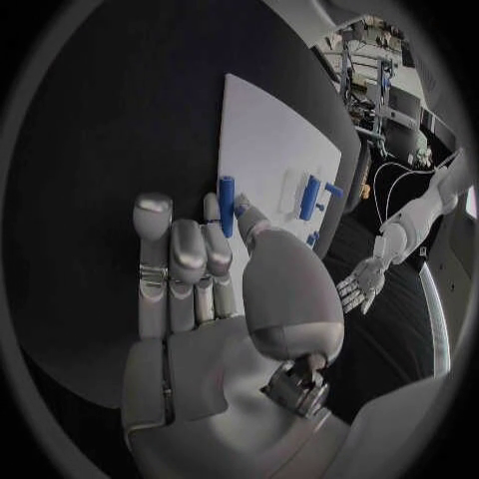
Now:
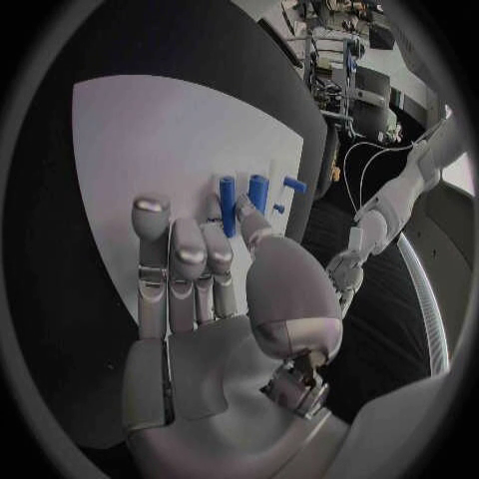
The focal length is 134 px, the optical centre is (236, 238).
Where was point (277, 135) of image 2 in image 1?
[325, 147]
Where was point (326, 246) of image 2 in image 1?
[350, 263]
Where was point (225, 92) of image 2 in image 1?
[298, 111]
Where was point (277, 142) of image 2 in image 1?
[324, 152]
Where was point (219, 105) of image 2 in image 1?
[295, 120]
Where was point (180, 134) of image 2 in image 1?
[275, 133]
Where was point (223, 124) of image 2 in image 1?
[296, 133]
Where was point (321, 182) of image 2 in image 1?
[351, 197]
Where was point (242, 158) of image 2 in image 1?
[304, 160]
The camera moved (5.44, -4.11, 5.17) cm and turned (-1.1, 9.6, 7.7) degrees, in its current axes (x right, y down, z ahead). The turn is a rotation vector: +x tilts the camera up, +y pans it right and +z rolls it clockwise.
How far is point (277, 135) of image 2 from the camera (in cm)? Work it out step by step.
Match in image 1: (325, 147)
Lens distortion: too large to triangulate
Depth ≈ 18.1 cm
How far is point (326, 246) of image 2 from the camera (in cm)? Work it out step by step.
Match in image 1: (350, 263)
Lens distortion: too large to triangulate
Depth ≈ 138.3 cm
